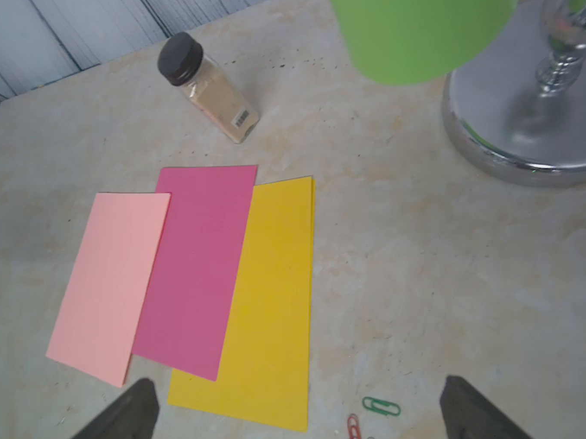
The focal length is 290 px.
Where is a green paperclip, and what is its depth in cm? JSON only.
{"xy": [385, 408], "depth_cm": 22.0}
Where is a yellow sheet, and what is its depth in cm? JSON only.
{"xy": [259, 390], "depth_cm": 25.7}
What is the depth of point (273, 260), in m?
0.284
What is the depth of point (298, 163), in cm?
30.3
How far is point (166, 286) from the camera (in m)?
0.325
